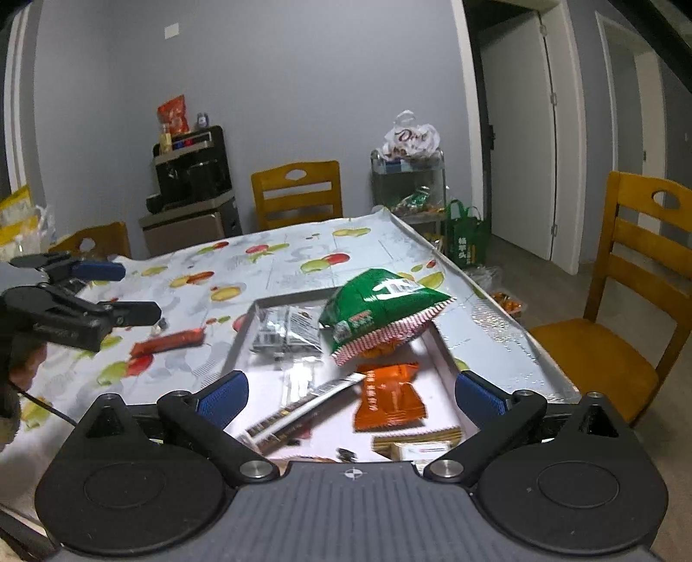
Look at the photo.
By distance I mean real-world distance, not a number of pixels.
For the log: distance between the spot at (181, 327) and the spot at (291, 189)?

1.25m

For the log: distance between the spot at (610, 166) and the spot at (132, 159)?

3.17m

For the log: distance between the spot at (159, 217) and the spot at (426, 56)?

1.57m

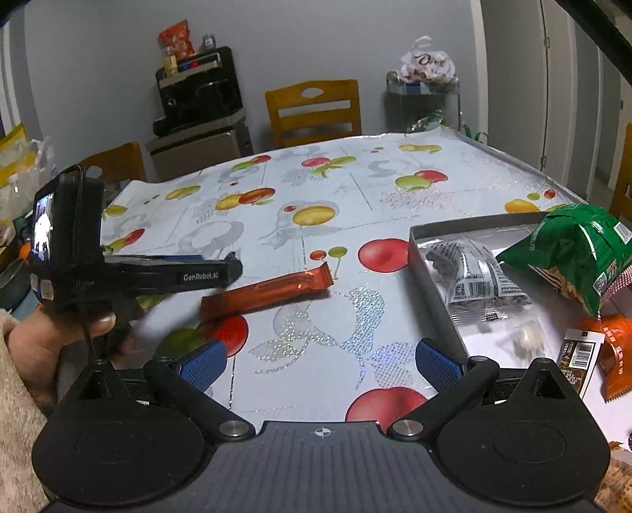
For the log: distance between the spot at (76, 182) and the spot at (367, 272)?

0.24m

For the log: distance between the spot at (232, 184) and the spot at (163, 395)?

0.52m

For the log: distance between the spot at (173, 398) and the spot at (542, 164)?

2.70m

